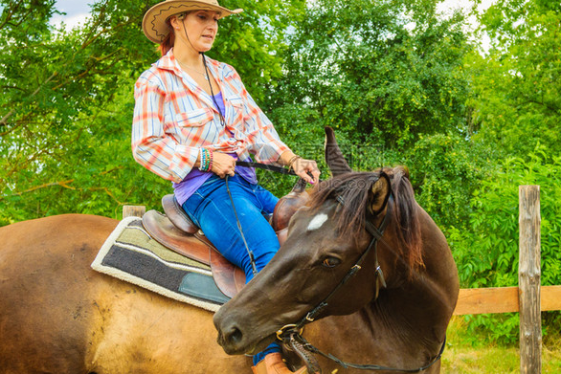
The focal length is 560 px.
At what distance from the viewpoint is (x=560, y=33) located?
48.8 feet

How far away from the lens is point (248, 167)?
9.19 ft

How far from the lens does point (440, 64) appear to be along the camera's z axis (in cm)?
1699

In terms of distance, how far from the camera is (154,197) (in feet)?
28.0

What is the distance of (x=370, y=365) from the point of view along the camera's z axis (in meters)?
2.40

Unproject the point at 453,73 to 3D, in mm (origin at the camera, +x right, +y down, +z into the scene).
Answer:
(5250, -3462, 16731)

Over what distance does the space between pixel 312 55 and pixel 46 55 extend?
36.2 feet

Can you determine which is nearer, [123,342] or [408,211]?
[408,211]

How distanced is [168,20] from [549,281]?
587 centimetres

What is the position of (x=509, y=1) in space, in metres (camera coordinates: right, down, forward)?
(8.22, -6.66, 19.57)

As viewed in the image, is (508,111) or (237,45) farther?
(508,111)

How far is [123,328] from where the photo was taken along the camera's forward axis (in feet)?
8.34

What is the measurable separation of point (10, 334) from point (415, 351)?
1772mm

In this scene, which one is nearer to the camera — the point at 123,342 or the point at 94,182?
the point at 123,342

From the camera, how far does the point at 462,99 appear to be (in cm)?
1711

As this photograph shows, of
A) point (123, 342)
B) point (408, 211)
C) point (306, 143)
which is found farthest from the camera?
point (306, 143)

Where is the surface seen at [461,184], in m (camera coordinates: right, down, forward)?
(4.26, -0.07, 12.99)

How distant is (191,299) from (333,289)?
75 cm

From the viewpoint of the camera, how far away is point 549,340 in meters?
6.92

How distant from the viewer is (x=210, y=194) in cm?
261

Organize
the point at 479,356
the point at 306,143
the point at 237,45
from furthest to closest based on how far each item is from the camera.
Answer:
the point at 306,143 → the point at 237,45 → the point at 479,356

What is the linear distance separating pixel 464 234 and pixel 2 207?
6023mm

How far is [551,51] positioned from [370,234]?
608 inches
